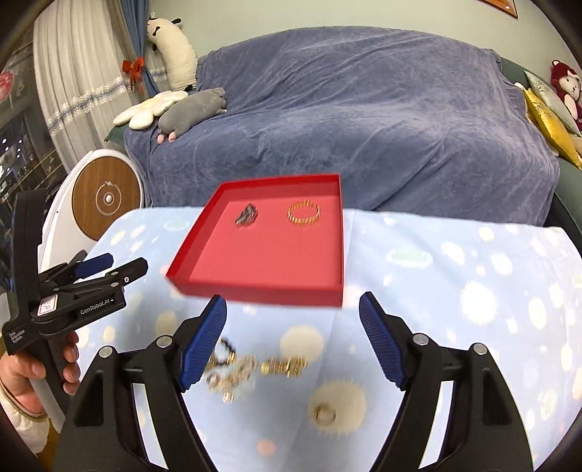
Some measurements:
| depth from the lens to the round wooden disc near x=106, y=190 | 82.6 centimetres |
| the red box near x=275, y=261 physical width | 25.0 centimetres |
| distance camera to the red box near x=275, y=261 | 33.1 centimetres |
